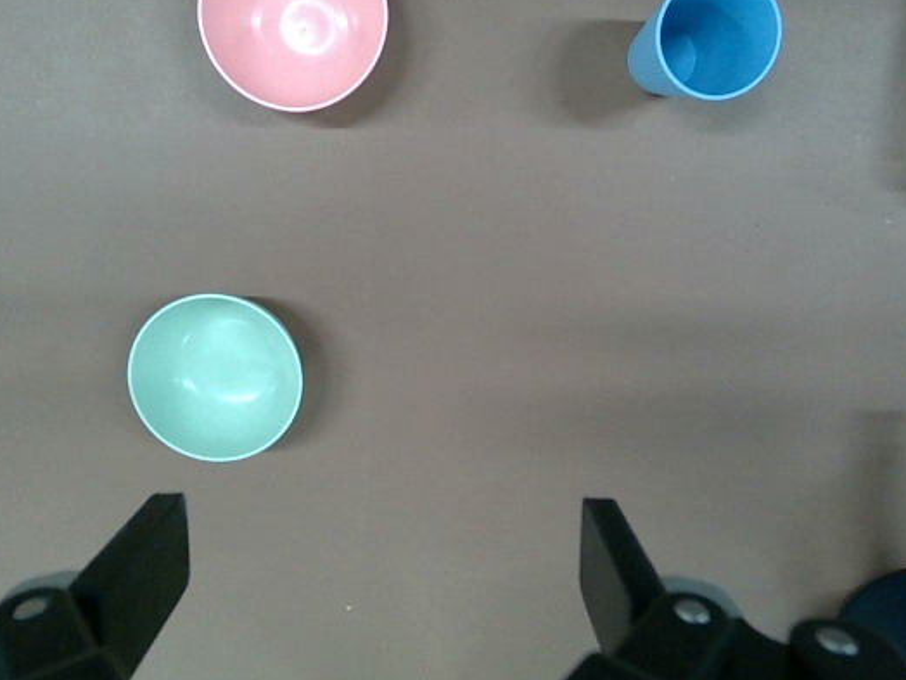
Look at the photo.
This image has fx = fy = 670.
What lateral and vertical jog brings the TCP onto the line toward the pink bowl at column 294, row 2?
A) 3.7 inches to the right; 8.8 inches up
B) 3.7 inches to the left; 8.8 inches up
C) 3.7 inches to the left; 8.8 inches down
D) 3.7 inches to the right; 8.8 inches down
B
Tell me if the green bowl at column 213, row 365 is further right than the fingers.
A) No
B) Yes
A
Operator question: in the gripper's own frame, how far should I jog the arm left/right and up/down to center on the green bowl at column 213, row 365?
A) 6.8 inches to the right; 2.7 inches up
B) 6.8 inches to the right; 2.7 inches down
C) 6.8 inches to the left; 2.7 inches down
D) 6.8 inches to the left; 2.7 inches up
C
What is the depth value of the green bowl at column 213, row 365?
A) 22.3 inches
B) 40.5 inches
A
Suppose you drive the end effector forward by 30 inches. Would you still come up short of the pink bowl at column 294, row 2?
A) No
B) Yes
A
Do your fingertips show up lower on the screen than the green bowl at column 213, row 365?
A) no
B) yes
B
